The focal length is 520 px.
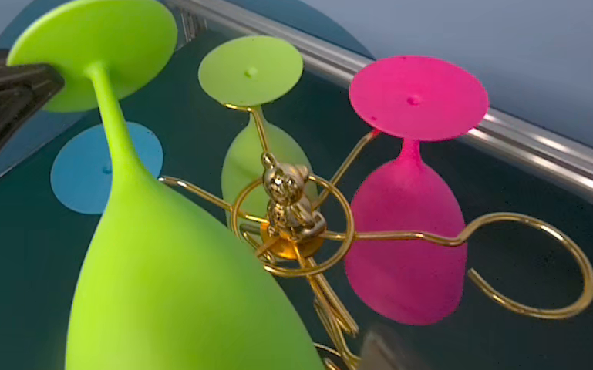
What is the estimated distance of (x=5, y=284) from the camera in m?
0.634

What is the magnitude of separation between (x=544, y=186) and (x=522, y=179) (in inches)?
0.80

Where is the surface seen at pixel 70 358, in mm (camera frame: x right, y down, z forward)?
(-53, 38, 123)

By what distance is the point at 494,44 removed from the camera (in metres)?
0.655

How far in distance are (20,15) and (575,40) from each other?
2.273 feet

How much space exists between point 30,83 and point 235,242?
0.110 metres

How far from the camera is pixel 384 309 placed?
0.456 meters

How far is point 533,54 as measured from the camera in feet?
2.089

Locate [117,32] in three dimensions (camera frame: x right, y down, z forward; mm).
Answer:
(-70, -56, 196)

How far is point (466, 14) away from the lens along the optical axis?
0.647 metres

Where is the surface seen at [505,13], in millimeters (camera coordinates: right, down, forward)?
(210, -175, 624)

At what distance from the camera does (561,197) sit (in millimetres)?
720

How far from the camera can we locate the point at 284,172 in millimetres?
296

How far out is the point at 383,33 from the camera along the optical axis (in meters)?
0.732

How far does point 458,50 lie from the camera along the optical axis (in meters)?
0.686
